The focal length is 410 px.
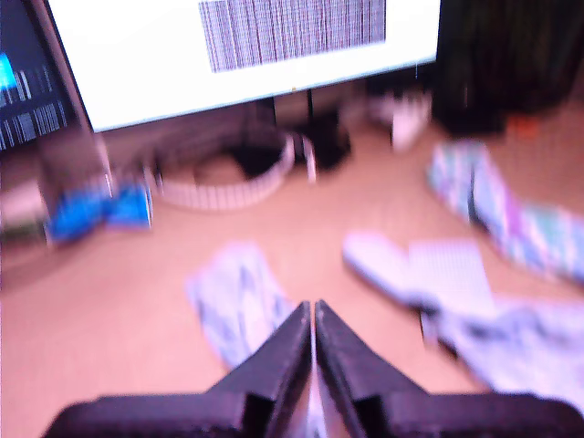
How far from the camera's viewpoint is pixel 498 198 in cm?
46.1

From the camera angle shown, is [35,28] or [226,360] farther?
[35,28]

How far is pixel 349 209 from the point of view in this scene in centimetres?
52.1

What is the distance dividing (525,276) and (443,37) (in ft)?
1.46

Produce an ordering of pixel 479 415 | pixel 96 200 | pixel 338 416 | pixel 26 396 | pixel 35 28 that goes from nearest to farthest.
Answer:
pixel 479 415 → pixel 338 416 → pixel 26 396 → pixel 35 28 → pixel 96 200

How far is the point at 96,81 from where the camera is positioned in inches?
19.20

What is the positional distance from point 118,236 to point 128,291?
10.2cm

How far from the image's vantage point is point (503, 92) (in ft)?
2.40

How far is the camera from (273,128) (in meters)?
0.70

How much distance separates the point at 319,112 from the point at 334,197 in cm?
27.7

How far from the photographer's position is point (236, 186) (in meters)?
0.58

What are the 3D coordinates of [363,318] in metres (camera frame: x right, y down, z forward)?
(0.060, 0.087, 0.381)

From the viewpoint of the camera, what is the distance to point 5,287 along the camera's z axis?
437 millimetres

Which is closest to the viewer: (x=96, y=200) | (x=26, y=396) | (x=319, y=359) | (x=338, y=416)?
(x=338, y=416)

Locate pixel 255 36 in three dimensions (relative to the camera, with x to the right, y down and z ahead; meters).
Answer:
(-0.057, -0.245, 0.544)

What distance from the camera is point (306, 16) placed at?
1.841ft

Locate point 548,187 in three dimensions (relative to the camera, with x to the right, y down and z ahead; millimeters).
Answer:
(324, -47, 537)

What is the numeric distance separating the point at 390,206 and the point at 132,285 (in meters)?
0.31

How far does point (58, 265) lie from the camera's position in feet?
1.52

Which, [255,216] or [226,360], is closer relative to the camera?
[226,360]

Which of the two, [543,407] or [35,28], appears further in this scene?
[35,28]

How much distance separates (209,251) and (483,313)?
0.29 metres

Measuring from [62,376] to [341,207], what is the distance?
0.34 m
